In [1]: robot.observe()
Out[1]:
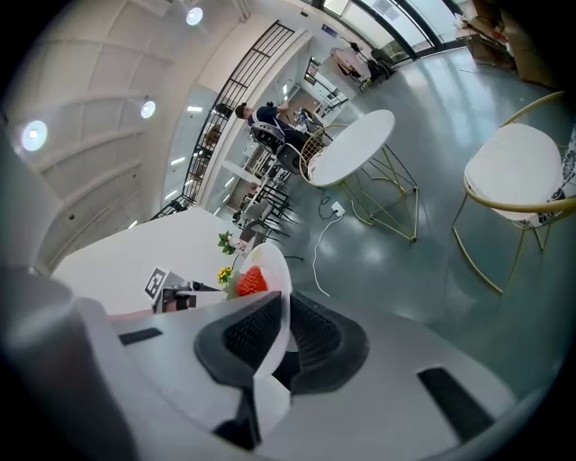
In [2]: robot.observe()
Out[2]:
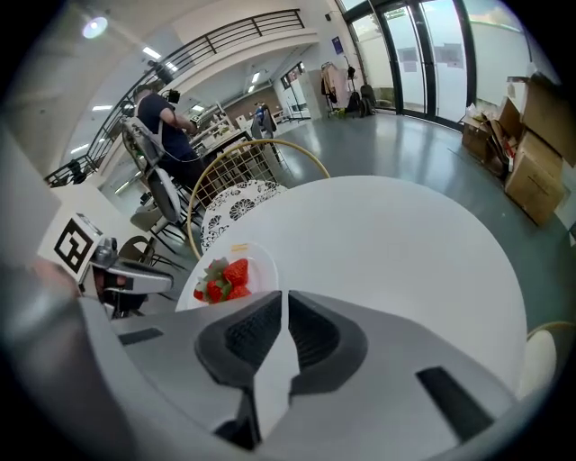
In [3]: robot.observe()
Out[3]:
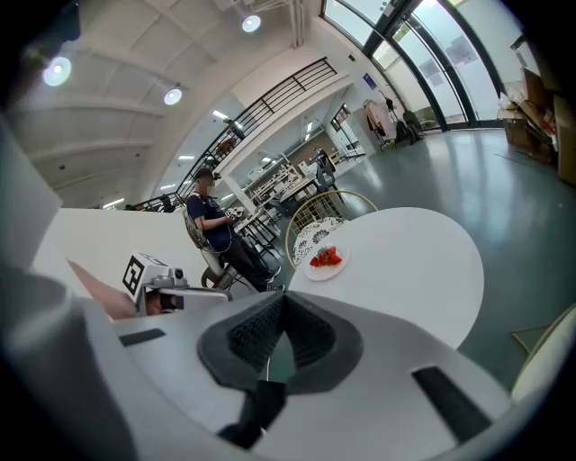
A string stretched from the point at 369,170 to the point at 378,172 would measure 0.46 m.
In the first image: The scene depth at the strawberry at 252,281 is 0.14 m.
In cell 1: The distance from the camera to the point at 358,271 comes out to 0.93 m.
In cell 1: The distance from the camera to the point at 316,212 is 1.93 m.
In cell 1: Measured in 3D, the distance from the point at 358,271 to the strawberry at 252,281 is 1.01 m.
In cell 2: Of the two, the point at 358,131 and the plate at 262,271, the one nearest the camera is the plate at 262,271.
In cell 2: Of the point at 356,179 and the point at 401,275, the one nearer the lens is the point at 401,275.
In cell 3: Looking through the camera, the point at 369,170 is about 3.04 m away.
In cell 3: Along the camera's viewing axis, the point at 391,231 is 0.33 m out.
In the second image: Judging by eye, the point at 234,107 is 3.62 m from the camera.
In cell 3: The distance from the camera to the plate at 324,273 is 0.37 m.
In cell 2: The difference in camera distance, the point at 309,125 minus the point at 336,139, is 1.16 m.
